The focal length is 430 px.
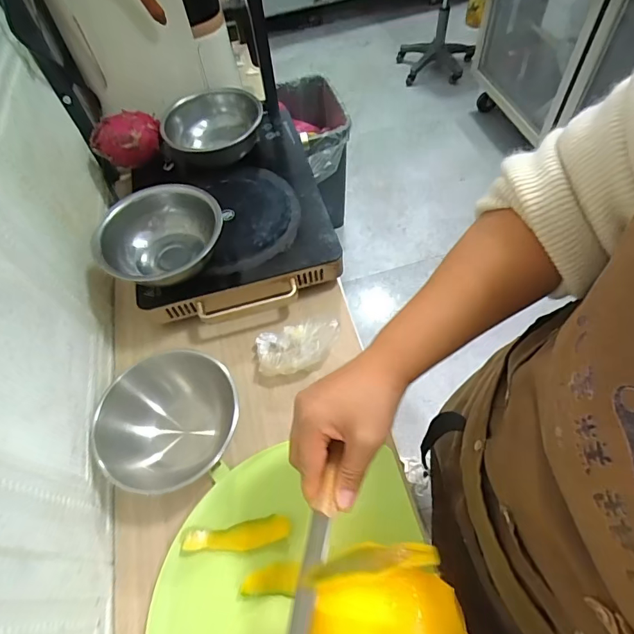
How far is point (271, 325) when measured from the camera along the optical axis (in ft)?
2.001

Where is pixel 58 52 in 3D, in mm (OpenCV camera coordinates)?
(-417, -428, 697)

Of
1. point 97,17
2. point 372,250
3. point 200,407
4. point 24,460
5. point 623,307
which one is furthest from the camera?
point 372,250

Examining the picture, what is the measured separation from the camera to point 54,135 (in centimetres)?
64.4

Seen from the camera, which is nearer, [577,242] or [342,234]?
[577,242]

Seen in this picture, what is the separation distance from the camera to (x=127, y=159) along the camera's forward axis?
0.701 metres

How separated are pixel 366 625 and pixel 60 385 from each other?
385 mm

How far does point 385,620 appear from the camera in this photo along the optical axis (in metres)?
0.272

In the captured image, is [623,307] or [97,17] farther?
[97,17]

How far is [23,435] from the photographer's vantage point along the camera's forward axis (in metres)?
0.387

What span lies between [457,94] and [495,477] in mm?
2342

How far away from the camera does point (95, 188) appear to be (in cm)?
73.6

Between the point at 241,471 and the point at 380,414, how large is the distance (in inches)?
9.12

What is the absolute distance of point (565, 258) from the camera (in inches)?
12.40

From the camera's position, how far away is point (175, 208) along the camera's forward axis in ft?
1.963

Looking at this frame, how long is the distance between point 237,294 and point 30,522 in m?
0.328

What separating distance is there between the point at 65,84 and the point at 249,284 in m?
0.467

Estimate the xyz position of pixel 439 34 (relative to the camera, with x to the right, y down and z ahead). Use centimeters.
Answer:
(62.4, -144.1, 220.5)

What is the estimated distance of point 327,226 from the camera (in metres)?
0.620

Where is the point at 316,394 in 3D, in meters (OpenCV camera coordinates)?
(0.000, 0.061, 0.338)

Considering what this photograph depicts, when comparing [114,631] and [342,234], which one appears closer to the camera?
[114,631]

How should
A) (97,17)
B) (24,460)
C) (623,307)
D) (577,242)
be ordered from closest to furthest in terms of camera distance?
(623,307)
(577,242)
(24,460)
(97,17)

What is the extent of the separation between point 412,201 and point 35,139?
1.494 m
